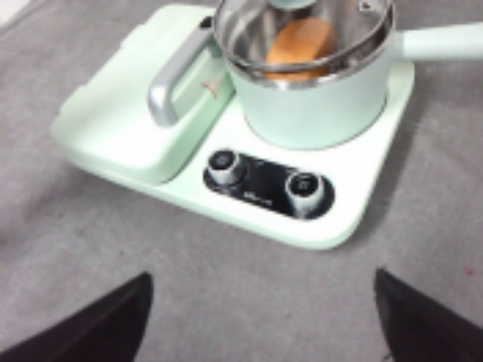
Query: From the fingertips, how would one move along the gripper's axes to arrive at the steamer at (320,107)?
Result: Right 5.0 cm, up 2.8 cm and forward 21.7 cm
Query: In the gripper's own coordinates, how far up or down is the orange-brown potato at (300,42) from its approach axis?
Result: Up 7.9 cm
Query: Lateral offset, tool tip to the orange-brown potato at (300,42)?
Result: Right 3.3 cm
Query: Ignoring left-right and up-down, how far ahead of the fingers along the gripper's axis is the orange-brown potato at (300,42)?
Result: Approx. 24.3 cm
